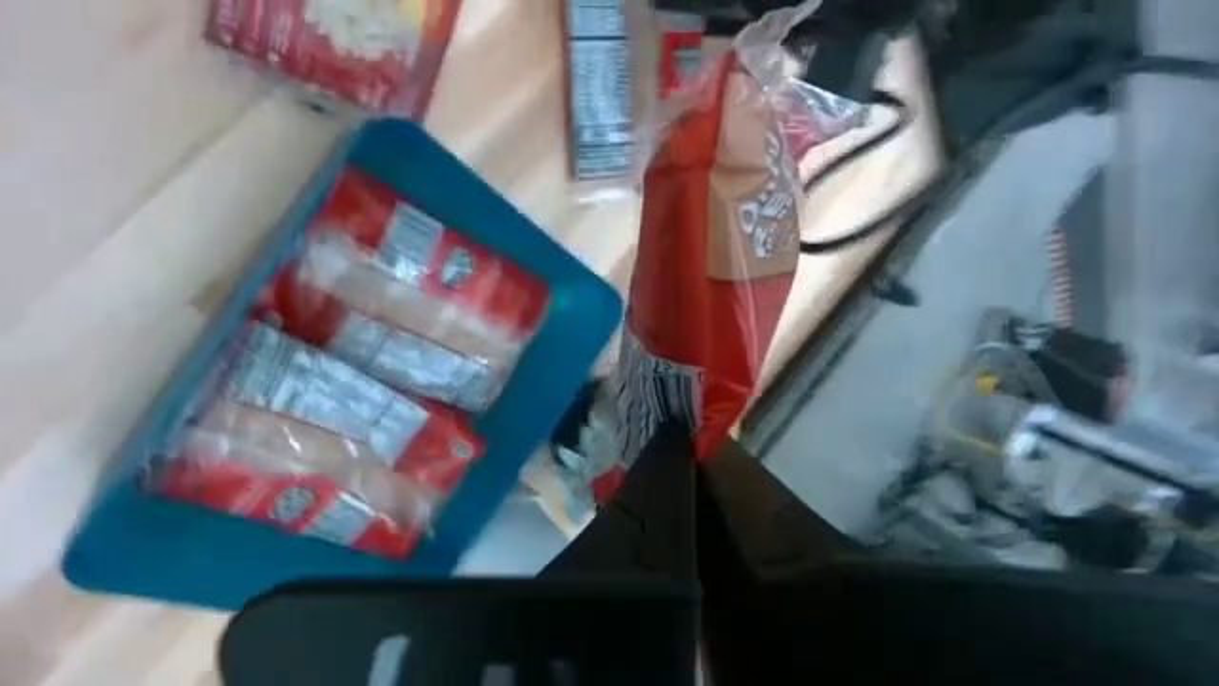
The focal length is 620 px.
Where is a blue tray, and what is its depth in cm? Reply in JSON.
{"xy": [115, 553], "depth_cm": 30.3}
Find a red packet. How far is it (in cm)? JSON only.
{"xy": [715, 227], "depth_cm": 9.6}
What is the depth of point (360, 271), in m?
0.32
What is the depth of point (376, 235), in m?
0.32
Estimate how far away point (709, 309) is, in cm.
9.7
